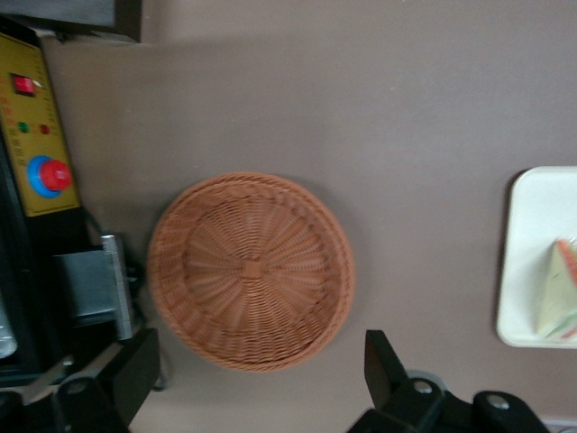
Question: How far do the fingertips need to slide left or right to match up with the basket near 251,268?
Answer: left: 4.5 centimetres

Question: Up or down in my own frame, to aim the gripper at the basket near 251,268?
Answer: down

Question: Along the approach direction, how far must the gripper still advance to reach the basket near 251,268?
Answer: 35.2 centimetres

